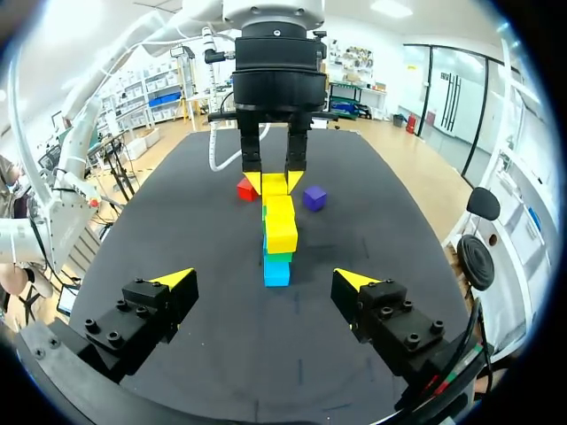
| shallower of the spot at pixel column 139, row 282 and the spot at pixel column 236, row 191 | the spot at pixel column 139, row 282 |
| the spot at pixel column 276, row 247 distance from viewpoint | 18.9 cm |
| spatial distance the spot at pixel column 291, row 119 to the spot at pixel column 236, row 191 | 22.3 cm |
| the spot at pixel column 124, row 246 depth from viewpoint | 26.4 cm |
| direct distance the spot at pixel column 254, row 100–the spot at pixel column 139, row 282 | 15.4 cm |
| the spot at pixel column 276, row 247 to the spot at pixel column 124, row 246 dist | 29.1 cm |
